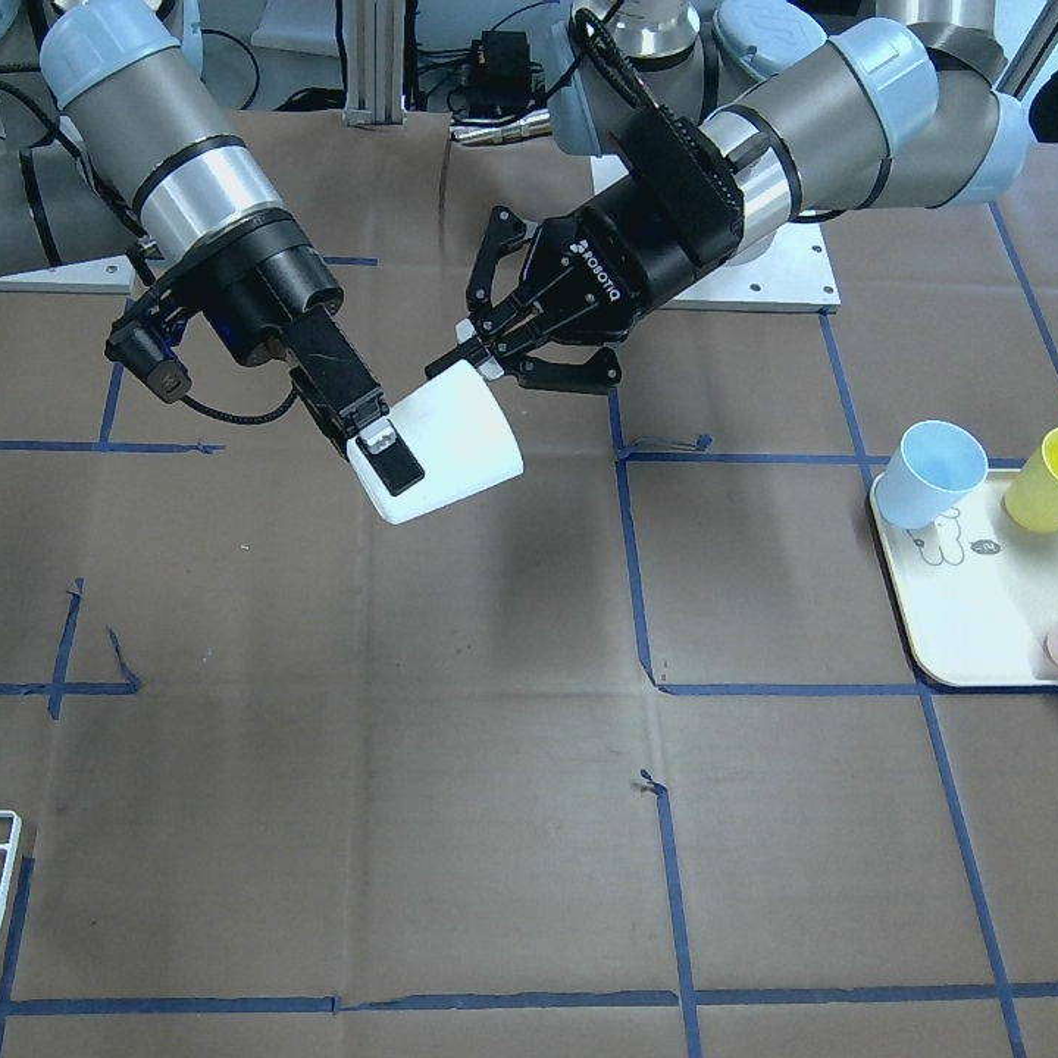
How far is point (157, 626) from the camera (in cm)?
87.3
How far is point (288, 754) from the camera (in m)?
0.82
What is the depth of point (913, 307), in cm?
110.0
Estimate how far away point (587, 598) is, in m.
0.91
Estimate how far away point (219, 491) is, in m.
0.94
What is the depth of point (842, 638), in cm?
90.2
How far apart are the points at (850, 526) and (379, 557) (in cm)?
43.8
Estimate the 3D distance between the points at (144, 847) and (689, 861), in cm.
42.1
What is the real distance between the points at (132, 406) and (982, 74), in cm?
74.7
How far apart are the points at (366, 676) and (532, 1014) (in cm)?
28.8
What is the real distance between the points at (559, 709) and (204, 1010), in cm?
35.1
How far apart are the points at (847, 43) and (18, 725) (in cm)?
76.0
